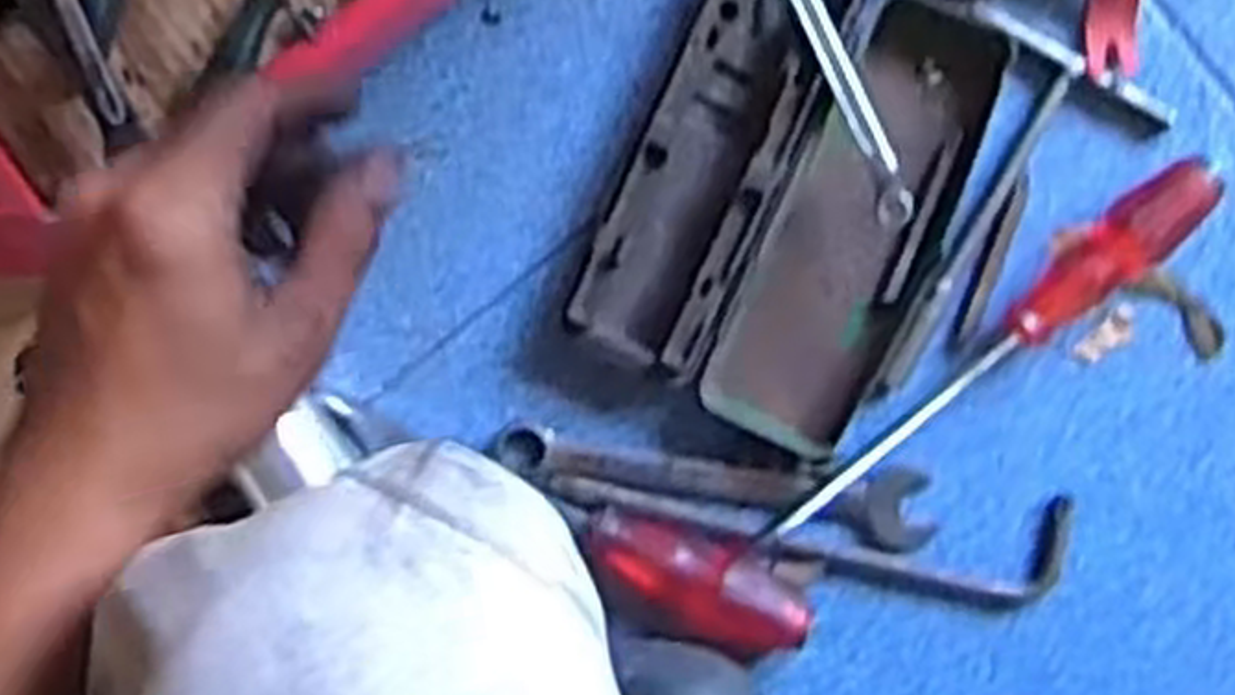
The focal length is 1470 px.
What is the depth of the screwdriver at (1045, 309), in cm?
62.4
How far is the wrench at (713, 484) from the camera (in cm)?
64.7
